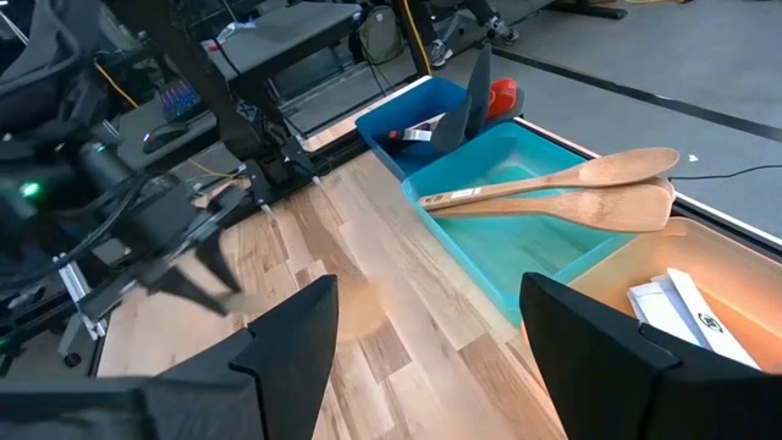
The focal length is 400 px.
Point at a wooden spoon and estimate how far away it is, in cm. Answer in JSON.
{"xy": [628, 166], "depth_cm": 38.3}
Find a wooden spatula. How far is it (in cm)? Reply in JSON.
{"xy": [628, 208], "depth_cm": 36.6}
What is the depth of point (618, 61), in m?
2.214
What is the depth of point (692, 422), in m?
0.053
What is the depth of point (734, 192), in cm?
135.1
